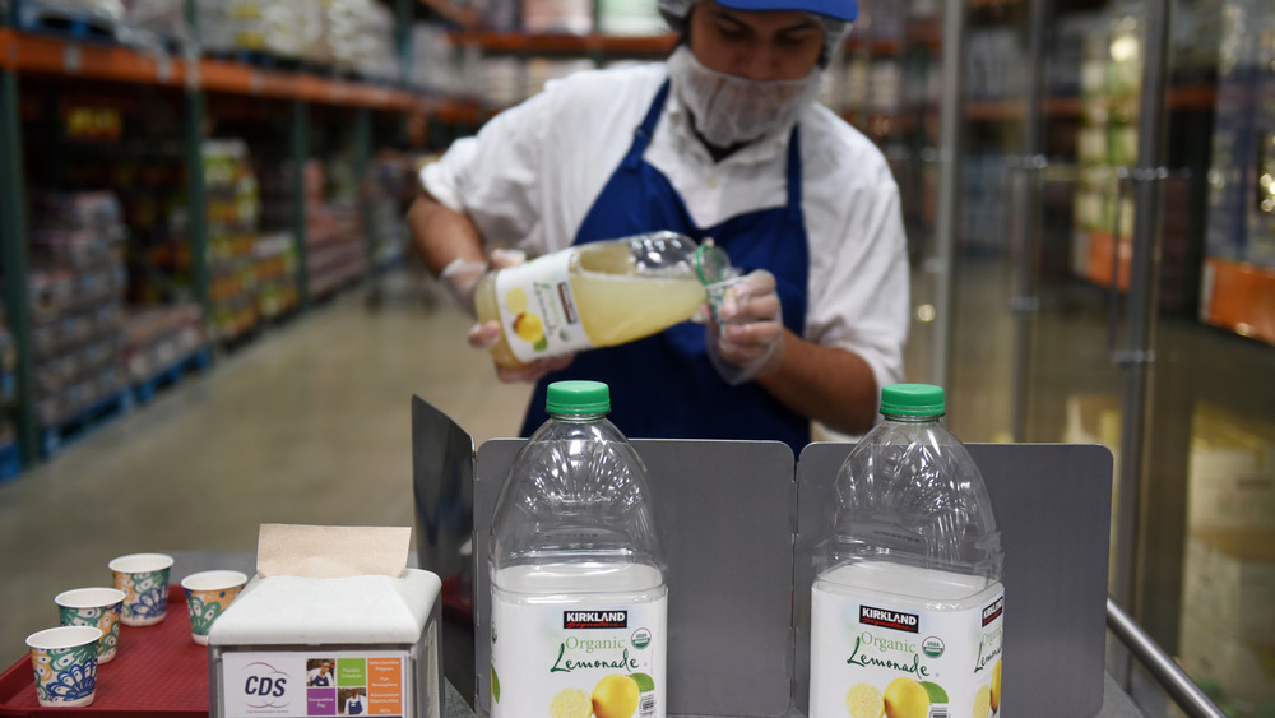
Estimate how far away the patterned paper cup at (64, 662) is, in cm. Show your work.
Edge pixels: (64, 626), (64, 707)
Real size ≈ 7.4 cm
Size in pixels = 707 - 626 = 81 px
Focal length ≈ 1160 px
Distance from the camera = focal length * real size / size in pixels = 1160 * 7.4 / 81 = 106.0 cm
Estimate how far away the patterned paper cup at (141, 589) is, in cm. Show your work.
Edge pixels: (142, 553), (142, 626)
Real size ≈ 8.0 cm
Size in pixels = 626 - 553 = 73 px
Distance from the camera = focal length * real size / size in pixels = 1160 * 8.0 / 73 = 127.1 cm
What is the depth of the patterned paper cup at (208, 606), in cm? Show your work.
Edge pixels: (241, 571), (195, 643)
Real size ≈ 8.8 cm
Size in pixels = sqrt((241 - 195)^2 + (643 - 571)^2) = 85 px
Distance from the camera = focal length * real size / size in pixels = 1160 * 8.8 / 85 = 120.1 cm
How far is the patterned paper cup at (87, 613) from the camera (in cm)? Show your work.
Edge pixels: (100, 587), (100, 664)
Real size ≈ 7.7 cm
Size in pixels = 664 - 587 = 77 px
Distance from the camera = focal length * real size / size in pixels = 1160 * 7.7 / 77 = 116.0 cm
